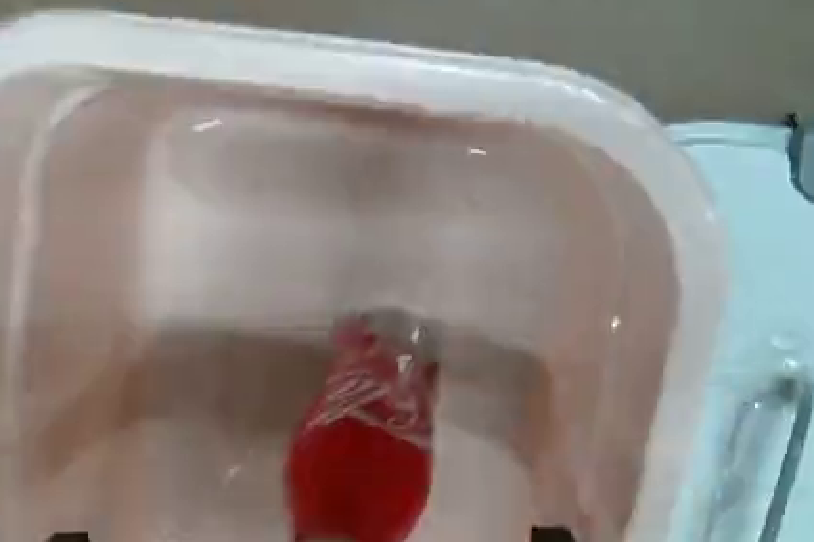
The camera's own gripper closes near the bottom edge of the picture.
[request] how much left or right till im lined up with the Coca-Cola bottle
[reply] 0.8 cm to the right
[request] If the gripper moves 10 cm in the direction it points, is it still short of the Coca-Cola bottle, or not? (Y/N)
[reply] N
